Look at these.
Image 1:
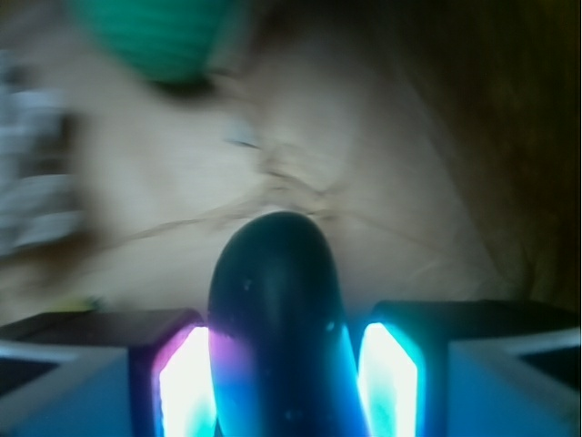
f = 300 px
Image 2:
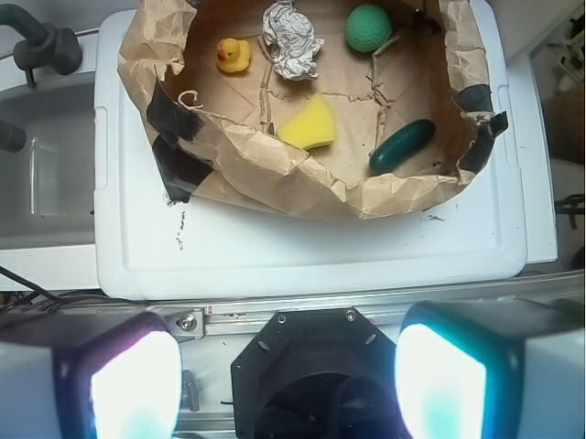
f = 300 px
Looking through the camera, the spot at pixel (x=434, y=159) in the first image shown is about 0.109 metres away.
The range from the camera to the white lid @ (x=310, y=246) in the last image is 0.270 metres.
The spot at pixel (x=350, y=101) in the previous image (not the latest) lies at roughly 0.110 metres from the camera.
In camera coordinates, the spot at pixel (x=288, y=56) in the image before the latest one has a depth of 0.111 metres.
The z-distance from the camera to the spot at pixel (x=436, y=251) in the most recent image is 0.269 metres.
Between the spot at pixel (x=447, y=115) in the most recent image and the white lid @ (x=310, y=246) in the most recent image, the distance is 0.172 metres.
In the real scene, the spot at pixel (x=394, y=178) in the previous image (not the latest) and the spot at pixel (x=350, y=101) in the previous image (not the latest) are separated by 0.033 metres, point to point.
